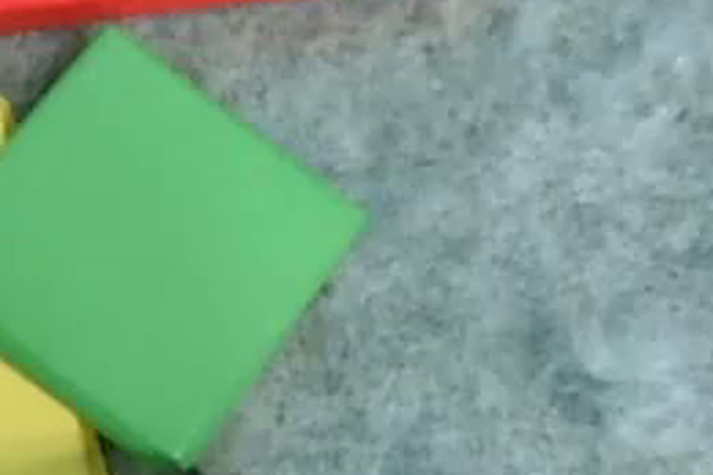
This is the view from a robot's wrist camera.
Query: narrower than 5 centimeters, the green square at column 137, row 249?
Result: Yep
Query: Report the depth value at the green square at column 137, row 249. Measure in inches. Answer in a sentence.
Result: Measured from the camera, the green square at column 137, row 249 is 5.1 inches away.
